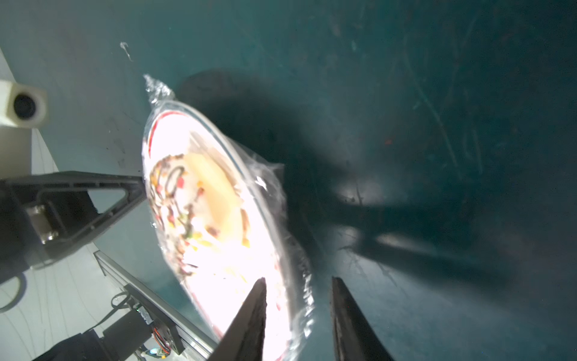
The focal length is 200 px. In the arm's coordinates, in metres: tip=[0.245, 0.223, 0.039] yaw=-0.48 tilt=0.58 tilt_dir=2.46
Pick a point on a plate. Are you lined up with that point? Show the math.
Plate: pixel (218, 203)
Spot straight below the gripper: (327, 254)
Offset right in the picture ≈ -0.052 m
Offset up in the picture ≈ 0.030 m
Picture right, in the arm's axes = (cos(yaw), sin(yaw)) = (cos(-0.48), sin(-0.48)) = (0.887, -0.462)
Picture up, in the arm's axes = (-sin(yaw), cos(yaw)) = (0.462, 0.887)
Move = offset right × picture right + offset up × picture up = -0.052 × (0.887, -0.462) + 0.030 × (0.462, 0.887) = (-0.032, 0.051) m
Goal = tip + move = (0.245, 0.223) + (-0.032, 0.051) = (0.213, 0.274) m
Length of the move = √((-0.032)² + 0.051²) = 0.060 m
Lined up (within 0.02 m)? 0.060 ≥ 0.02, so no
